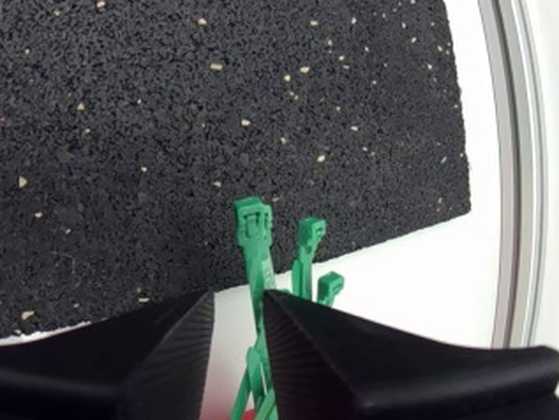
Where along the depth axis is the point at [9, 135], counting from the camera in inches? 5.6
Compared with the point at [71, 18], is the point at [217, 87] closer to the camera? no
Find the depth of the point at [23, 329]. (in inches) 6.0
What's the distance from my viewpoint to the point at [369, 97] in inches? 9.2
Range to the point at [508, 406] in inches? 1.6
